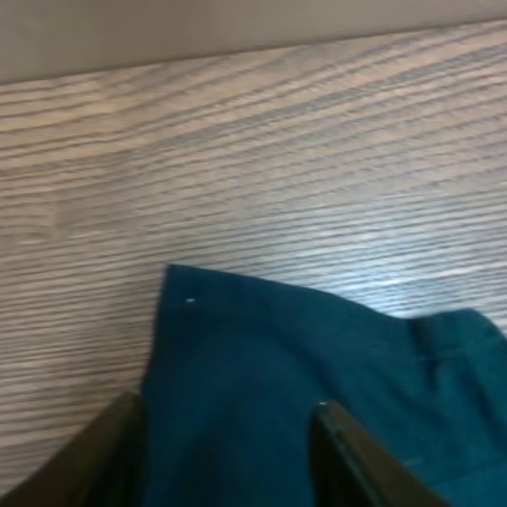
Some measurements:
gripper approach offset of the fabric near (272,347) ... 3 inches
